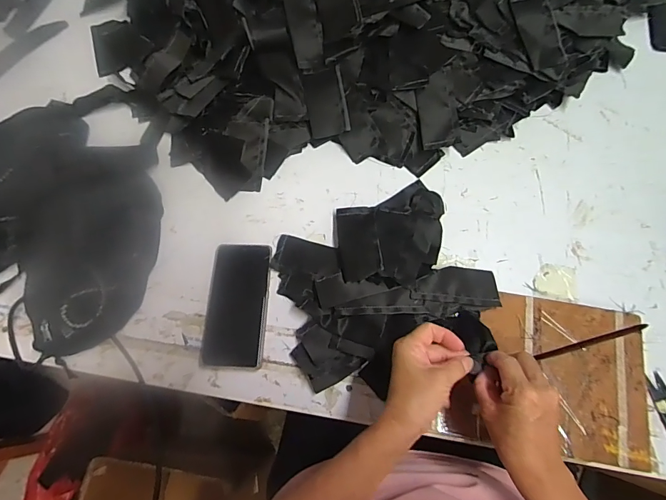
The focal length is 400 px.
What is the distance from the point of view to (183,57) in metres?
0.625

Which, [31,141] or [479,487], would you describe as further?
[31,141]

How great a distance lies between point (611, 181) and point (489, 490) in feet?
1.488

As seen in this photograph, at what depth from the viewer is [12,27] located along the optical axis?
0.709m

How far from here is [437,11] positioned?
0.618 m

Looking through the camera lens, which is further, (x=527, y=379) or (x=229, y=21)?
(x=229, y=21)

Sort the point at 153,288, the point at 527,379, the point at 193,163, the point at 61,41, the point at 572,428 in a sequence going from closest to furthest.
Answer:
the point at 527,379 < the point at 572,428 < the point at 153,288 < the point at 193,163 < the point at 61,41

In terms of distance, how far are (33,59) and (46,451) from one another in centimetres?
103.7

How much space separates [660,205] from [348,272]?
450 millimetres

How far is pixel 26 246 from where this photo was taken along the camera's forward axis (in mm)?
523

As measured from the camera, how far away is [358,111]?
590mm

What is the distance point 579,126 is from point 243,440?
1077 millimetres

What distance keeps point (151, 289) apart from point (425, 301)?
1.179 feet

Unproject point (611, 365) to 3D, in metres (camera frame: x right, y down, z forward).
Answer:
(0.331, 0.137, 0.468)

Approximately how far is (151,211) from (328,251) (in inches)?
9.50

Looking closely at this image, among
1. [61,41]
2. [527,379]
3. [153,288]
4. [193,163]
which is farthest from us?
[61,41]

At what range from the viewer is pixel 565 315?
49.4 cm

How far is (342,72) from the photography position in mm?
603

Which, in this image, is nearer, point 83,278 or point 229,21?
point 83,278

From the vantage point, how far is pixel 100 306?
0.494m

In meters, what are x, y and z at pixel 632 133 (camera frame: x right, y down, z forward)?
(0.455, -0.177, 0.600)

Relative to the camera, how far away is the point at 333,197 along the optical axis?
578mm

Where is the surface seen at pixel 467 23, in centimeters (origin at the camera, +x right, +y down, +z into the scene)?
(20.7, -34.7, 60.7)
